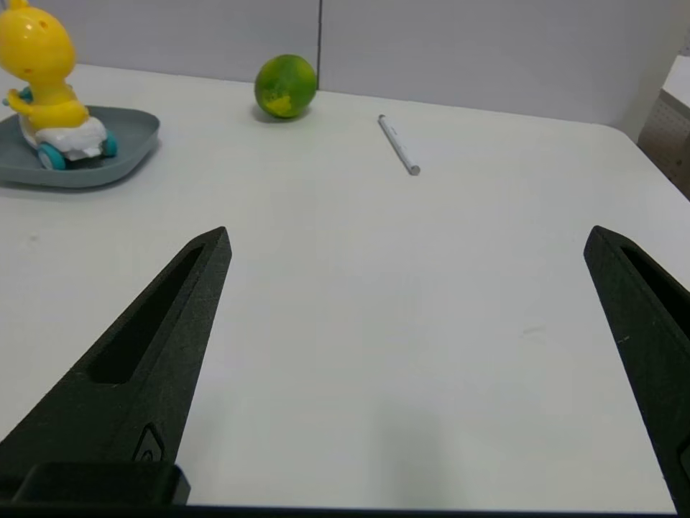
Q1. Which of the surface at (351, 101) and the surface at (513, 415) is at the front, depth-wise?
A1. The closer one is the surface at (513, 415).

Q2. Which of the surface at (228, 171) and the surface at (322, 32) is at the front, depth-wise?
A2. The closer one is the surface at (228, 171).

Q3. Which of the surface at (141, 60) and the surface at (379, 123) is at the front, depth-wise?
A3. The closer one is the surface at (379, 123).

Q4. More than 9 inches between the camera and the surface at (181, 366)? Return a boolean.
A4. false

